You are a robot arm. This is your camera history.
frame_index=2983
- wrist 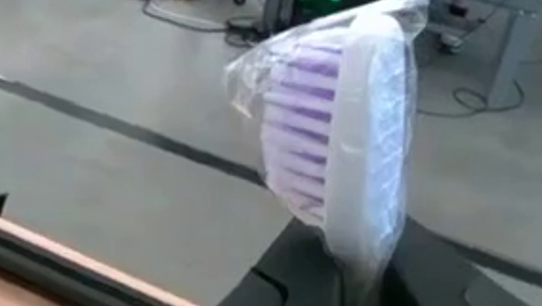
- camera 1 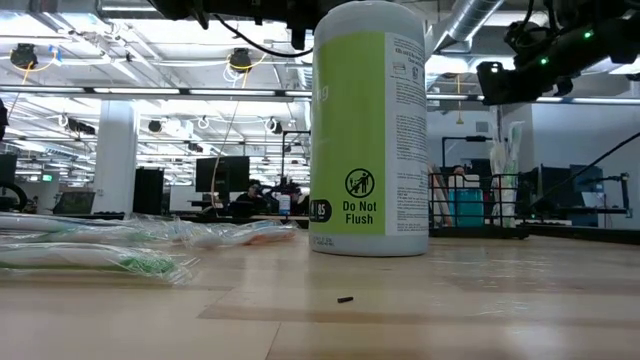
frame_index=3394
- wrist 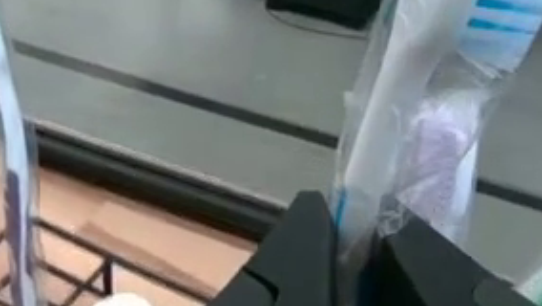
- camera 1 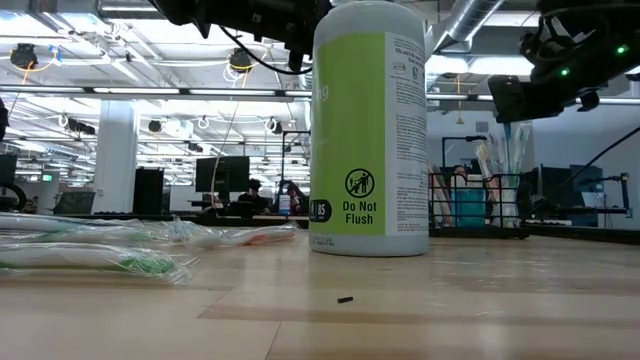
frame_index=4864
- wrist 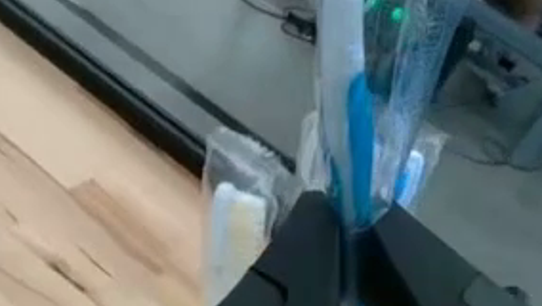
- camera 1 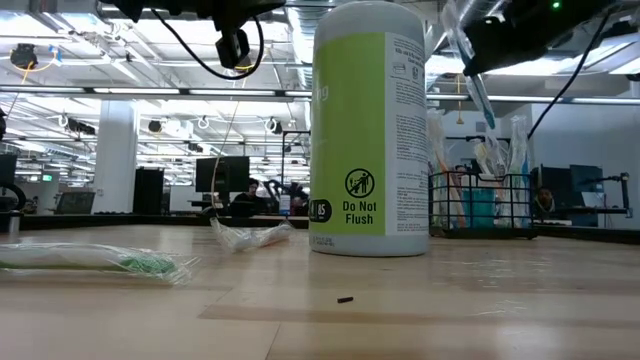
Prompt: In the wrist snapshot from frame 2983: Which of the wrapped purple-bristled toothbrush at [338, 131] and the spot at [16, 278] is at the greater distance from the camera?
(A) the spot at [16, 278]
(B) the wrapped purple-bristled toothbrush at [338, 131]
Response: A

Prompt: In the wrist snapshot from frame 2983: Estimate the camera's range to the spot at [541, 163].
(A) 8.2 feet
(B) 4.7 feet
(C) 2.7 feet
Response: A

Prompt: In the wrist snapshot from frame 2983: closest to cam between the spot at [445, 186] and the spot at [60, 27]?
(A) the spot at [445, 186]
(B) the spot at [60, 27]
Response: A

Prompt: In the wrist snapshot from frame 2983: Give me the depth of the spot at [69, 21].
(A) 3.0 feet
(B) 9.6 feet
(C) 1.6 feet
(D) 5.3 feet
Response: B

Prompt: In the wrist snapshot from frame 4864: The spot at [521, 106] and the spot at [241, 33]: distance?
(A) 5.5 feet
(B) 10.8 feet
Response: A

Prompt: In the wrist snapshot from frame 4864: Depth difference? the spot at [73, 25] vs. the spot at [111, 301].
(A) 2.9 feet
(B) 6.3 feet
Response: B

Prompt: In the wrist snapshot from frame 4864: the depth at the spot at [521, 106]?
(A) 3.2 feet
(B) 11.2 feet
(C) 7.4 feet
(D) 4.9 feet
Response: B

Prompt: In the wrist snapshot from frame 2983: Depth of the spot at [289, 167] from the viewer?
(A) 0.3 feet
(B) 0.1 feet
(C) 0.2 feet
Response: A

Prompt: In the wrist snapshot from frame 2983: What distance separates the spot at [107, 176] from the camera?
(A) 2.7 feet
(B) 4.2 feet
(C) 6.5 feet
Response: C

